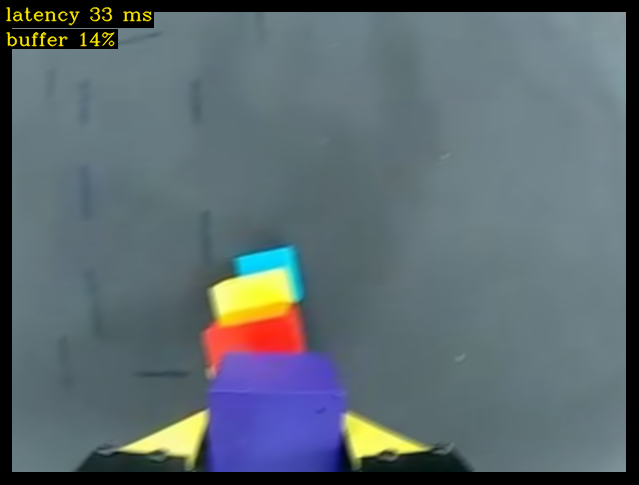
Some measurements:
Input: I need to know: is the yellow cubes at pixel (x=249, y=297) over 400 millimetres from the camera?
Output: nope
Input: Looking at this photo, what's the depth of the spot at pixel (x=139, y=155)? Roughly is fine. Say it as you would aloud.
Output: two hundred forty-one millimetres
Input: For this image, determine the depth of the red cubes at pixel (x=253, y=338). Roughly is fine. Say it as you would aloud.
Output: one hundred thirty-eight millimetres
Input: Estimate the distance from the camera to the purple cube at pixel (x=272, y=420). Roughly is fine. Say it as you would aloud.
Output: ninety-three millimetres
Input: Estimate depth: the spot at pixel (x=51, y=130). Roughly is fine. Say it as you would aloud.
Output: two hundred thirty-nine millimetres
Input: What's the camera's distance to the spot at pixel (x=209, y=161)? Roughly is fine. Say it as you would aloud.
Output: two hundred forty-three millimetres
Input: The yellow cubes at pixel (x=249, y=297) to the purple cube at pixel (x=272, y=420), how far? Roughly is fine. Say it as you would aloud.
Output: sixty-seven millimetres
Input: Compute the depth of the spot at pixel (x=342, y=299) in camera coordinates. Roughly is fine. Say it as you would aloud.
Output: two hundred forty-four millimetres
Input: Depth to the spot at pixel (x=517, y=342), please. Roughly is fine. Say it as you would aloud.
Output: two hundred forty-eight millimetres
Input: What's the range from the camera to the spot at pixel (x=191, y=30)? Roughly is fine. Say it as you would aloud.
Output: two hundred forty-three millimetres
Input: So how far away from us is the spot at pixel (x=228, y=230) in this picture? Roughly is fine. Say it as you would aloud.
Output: two hundred forty-three millimetres
